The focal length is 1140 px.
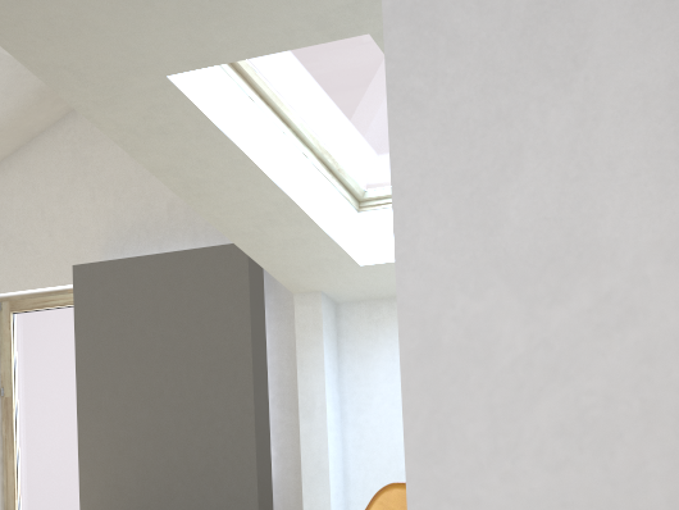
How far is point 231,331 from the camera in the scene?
831cm

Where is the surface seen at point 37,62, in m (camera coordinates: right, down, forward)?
(-1.35, -0.86, 5.47)

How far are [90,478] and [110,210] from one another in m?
2.12

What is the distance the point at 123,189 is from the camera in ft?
30.7

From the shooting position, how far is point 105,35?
5210 millimetres

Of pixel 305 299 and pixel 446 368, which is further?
pixel 305 299

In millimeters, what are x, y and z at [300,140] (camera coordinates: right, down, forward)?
(-201, -616, 6326)

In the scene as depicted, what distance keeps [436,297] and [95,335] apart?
8431 mm

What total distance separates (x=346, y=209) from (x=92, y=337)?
3076 millimetres

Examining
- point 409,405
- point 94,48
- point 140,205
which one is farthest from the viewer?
point 140,205

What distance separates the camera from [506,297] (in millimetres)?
715

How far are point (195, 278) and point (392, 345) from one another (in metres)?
2.05

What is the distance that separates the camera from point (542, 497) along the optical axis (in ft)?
2.25

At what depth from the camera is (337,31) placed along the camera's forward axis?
16.1 ft

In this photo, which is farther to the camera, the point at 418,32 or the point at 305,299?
the point at 305,299

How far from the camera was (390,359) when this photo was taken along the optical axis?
23.1 ft

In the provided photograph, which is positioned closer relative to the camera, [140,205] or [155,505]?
[155,505]

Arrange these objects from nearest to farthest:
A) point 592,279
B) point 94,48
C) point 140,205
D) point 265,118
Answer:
point 592,279 → point 94,48 → point 265,118 → point 140,205

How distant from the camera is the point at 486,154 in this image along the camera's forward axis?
2.41ft

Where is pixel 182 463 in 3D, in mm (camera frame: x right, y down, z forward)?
(-1132, 1518, 8398)

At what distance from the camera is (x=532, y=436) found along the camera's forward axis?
0.69 meters

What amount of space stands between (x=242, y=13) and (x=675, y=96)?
14.3 ft

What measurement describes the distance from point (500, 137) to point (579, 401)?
0.58 ft
